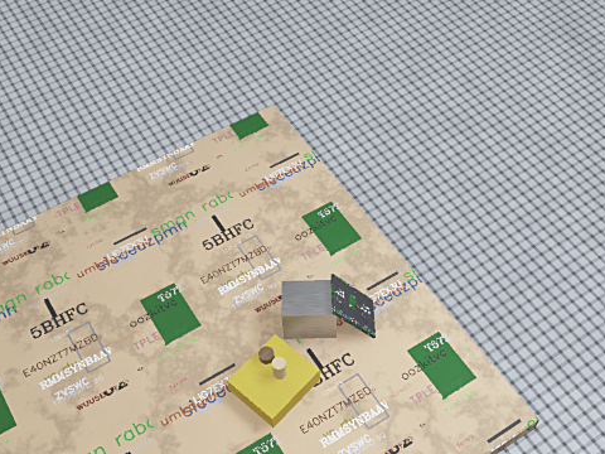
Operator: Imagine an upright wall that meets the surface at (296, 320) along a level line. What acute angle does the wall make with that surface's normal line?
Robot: Roughly 87°.
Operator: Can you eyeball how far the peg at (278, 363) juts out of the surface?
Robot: Roughly 29 mm.
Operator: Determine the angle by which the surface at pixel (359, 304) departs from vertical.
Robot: Roughly 39°.
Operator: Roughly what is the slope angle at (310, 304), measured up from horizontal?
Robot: Roughly 0°.
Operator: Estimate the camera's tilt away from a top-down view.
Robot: Roughly 36°.
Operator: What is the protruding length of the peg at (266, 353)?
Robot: Roughly 11 mm.
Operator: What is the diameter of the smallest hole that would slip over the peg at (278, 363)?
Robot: Roughly 17 mm.
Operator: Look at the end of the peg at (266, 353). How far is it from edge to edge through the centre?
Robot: Roughly 20 mm.
